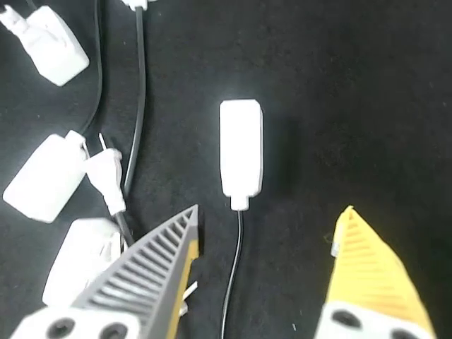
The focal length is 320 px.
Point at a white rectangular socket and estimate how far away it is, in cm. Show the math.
Position in the image: (240, 148)
Edge pixels: (241, 99), (241, 210)
Size in pixels = 210 - 99 = 111 px
Actual size ~ 5.8 cm
Distance = focal length * actual size / size in pixels = 320 * 5.8 / 111 = 16.7 cm
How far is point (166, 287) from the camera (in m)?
0.09
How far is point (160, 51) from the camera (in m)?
0.22
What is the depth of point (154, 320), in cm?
7.7
